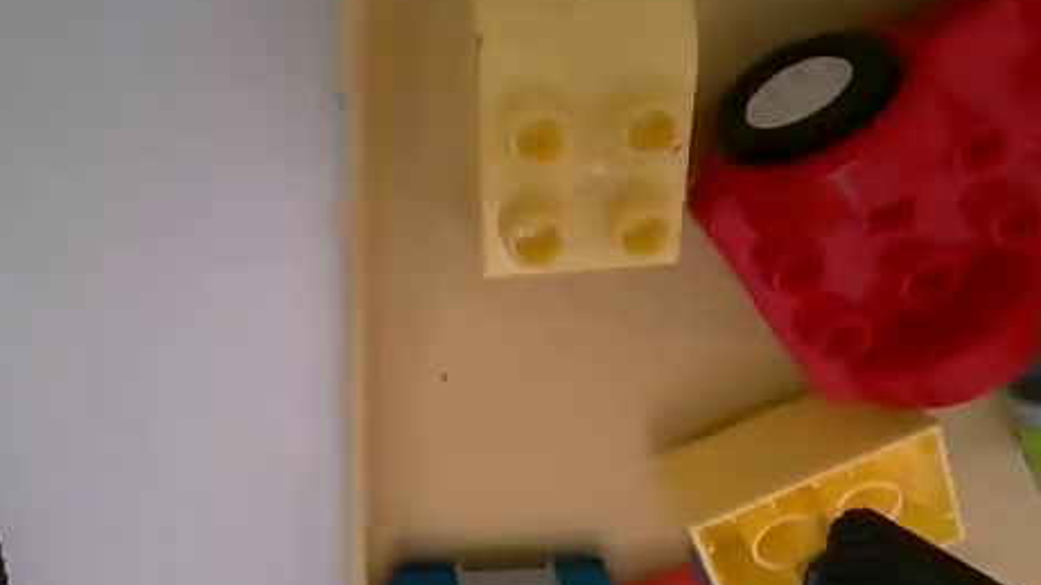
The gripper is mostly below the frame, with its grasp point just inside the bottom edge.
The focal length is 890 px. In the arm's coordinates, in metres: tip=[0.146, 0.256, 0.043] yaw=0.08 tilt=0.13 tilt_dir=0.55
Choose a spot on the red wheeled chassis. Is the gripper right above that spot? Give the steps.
Red wheeled chassis: at (1026, 80)
Spot straight below the gripper: (374, 305)
Offset right in the image: about 0.096 m
Offset up in the image: about 0.039 m
Image right, in the arm's axes = (cos(yaw), sin(yaw)) = (cos(0.08), sin(0.08)) = (0.997, 0.080)
Image up, in the arm's axes = (-sin(yaw), cos(yaw)) = (-0.080, 0.997)
Move = offset right * image right + offset up * image up = 0.096 * (0.997, 0.080) + 0.039 * (-0.080, 0.997) = (0.093, 0.047) m
New position = tip + move = (0.146, 0.256) + (0.093, 0.047) = (0.239, 0.303) m
Distance to move = sqrt(0.093^2 + 0.047^2) = 0.104 m
Lined up (within 0.02 m)? 0.104 >= 0.02, so no
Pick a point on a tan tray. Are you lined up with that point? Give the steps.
Tan tray: at (364, 330)
Spot straight below the gripper: (374, 305)
Offset right in the image: about -0.002 m
Offset up in the image: about -0.008 m
Image right, in the arm's axes = (cos(yaw), sin(yaw)) = (cos(0.08), sin(0.08)) = (0.997, 0.080)
Image up, in the arm's axes = (-sin(yaw), cos(yaw)) = (-0.080, 0.997)
Move = offset right * image right + offset up * image up = -0.002 * (0.997, 0.080) + (-0.008) * (-0.080, 0.997) = (-0.001, -0.008) m
New position = tip + move = (0.146, 0.256) + (-0.001, -0.008) = (0.145, 0.248) m
Distance to move = sqrt((-0.001)^2 + (-0.008)^2) = 0.008 m
Lined up (within 0.02 m)? 0.008 < 0.02, so yes
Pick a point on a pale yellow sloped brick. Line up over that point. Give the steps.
Pale yellow sloped brick: at (585, 111)
Spot straight below the gripper: (374, 305)
Offset right in the image: about 0.030 m
Offset up in the image: about 0.036 m
Image right, in the arm's axes = (cos(yaw), sin(yaw)) = (cos(0.08), sin(0.08)) = (0.997, 0.080)
Image up, in the arm's axes = (-sin(yaw), cos(yaw)) = (-0.080, 0.997)
Move = offset right * image right + offset up * image up = 0.030 * (0.997, 0.080) + 0.036 * (-0.080, 0.997) = (0.027, 0.038) m
New position = tip + move = (0.146, 0.256) + (0.027, 0.038) = (0.173, 0.294) m
Distance to move = sqrt(0.027^2 + 0.038^2) = 0.047 m
Lined up before moving (within 0.02 m)? 0.047 >= 0.02, so no
